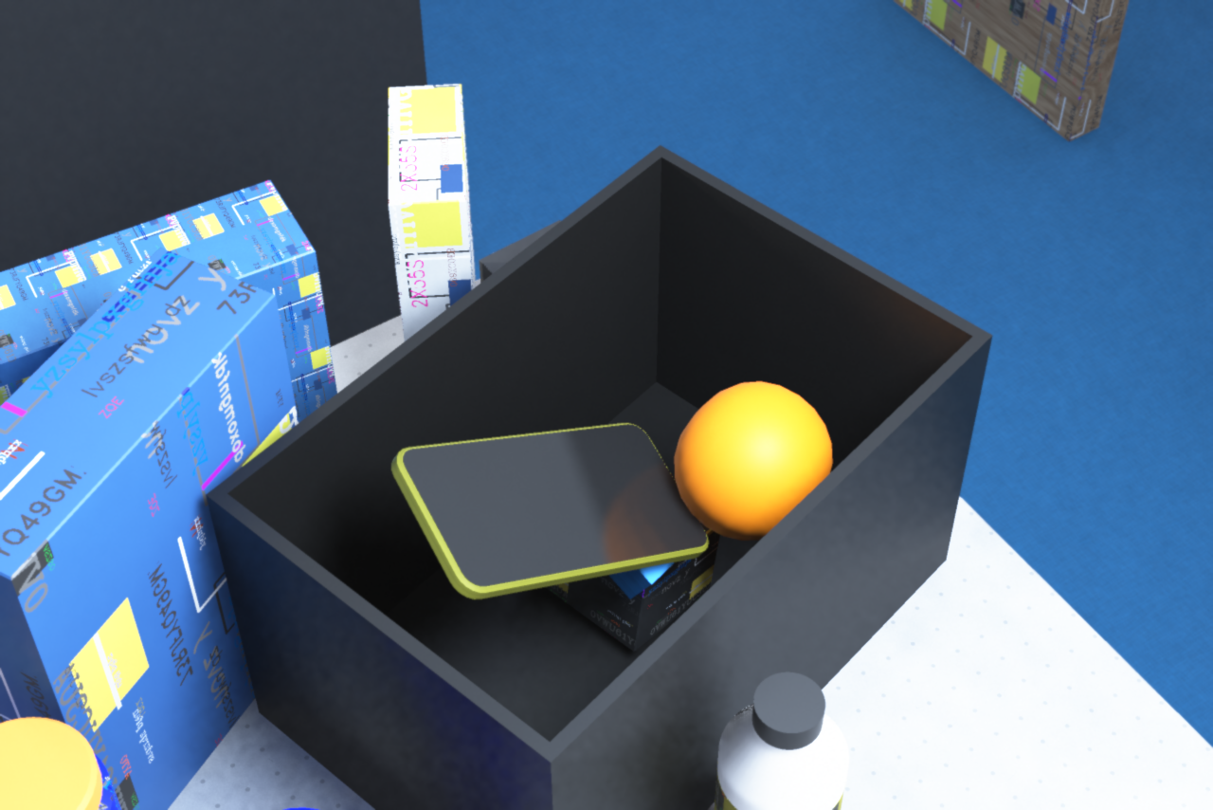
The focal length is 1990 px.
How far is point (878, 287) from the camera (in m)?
0.94
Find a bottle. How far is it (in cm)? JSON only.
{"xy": [782, 751], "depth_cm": 82.8}
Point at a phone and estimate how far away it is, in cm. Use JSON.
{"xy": [547, 507], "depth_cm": 88.4}
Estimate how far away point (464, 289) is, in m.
1.00
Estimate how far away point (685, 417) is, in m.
1.10
